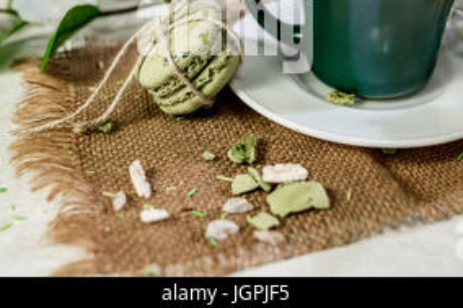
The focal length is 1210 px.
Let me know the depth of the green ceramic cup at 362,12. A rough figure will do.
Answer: Approx. 56 centimeters
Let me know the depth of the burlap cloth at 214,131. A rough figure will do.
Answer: Approx. 58 centimeters
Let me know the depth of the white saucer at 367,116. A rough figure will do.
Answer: Approx. 56 centimeters
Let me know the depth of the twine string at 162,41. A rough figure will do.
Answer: Approx. 57 centimeters
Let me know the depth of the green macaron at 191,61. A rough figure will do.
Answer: Approx. 57 centimeters
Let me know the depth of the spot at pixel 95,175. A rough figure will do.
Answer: Approx. 55 centimeters
